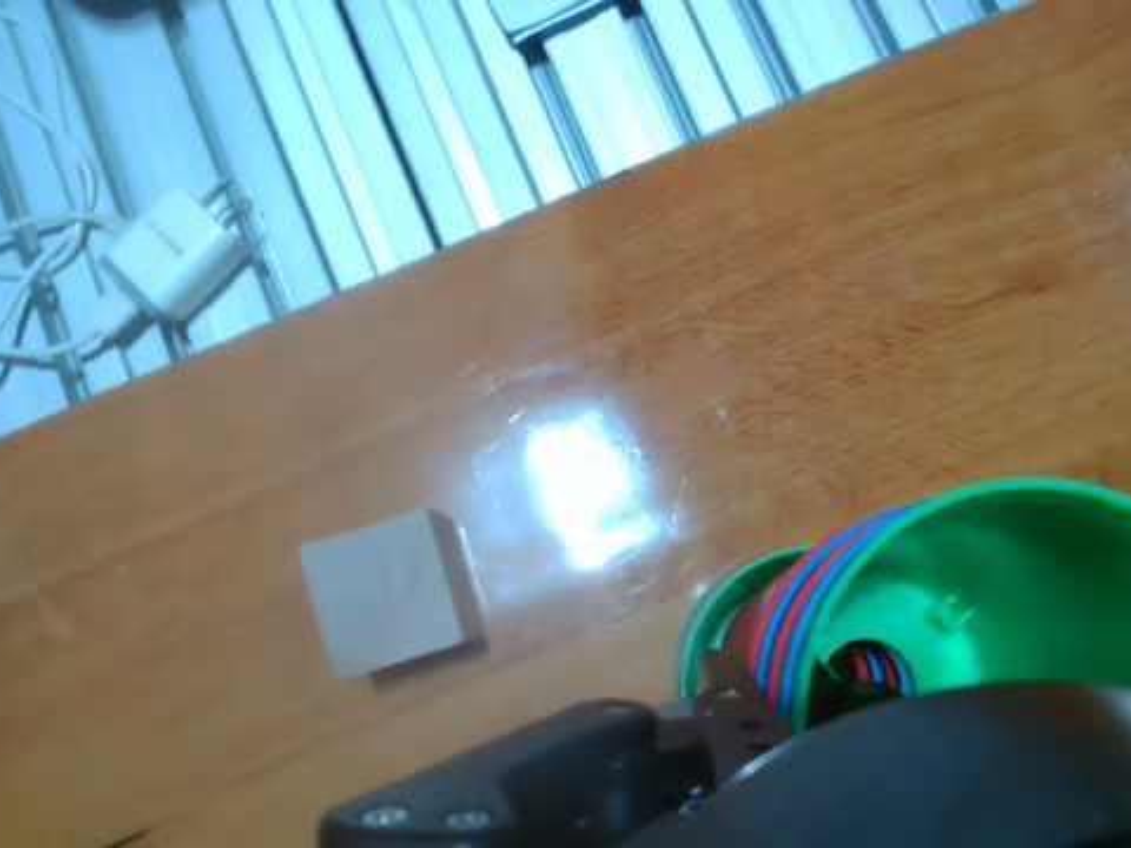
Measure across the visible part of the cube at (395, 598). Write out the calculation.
Physical span ~ 4.9 cm
Endpoints: (373, 523), (414, 661)
Span in pixels = sqrt((414 - 373)**2 + (661 - 523)**2) = 144 px
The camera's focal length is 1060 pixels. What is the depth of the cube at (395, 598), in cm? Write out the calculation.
Distance = focal length * physical span / span in pixels = 1060 * 4.9 / 144 = 36.1 cm
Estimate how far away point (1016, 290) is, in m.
0.42
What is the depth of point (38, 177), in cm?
45.5
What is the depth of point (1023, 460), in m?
0.41
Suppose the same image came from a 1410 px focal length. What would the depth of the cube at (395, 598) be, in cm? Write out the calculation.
Distance = focal length * physical span / span in pixels = 1410 * 4.9 / 144 = 48.0 cm
